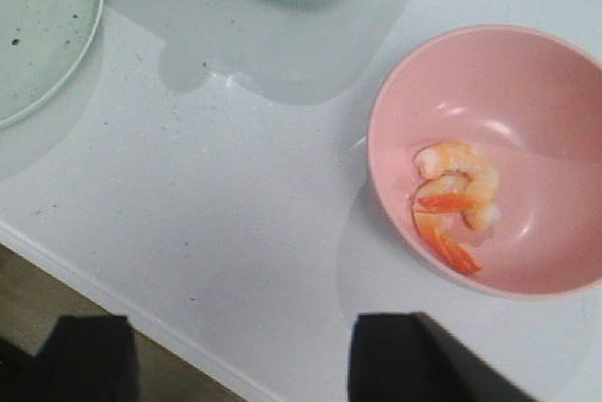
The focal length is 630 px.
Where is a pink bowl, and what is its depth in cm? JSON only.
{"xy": [514, 92], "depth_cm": 33.5}
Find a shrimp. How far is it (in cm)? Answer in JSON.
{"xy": [452, 157], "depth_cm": 33.9}
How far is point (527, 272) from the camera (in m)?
0.311
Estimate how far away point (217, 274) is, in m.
0.333
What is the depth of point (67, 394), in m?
0.088
